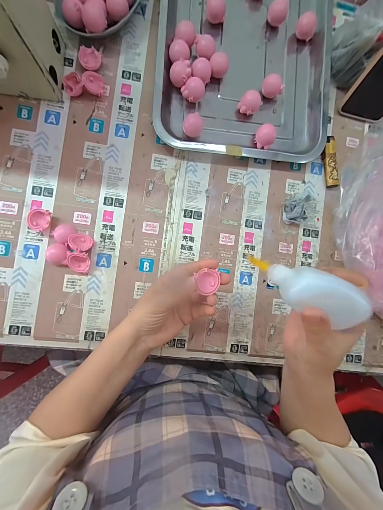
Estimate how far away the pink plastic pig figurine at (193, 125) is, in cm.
32.1
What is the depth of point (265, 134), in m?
0.32
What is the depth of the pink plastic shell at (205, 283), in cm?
24.0
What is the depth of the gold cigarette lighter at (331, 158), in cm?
35.1
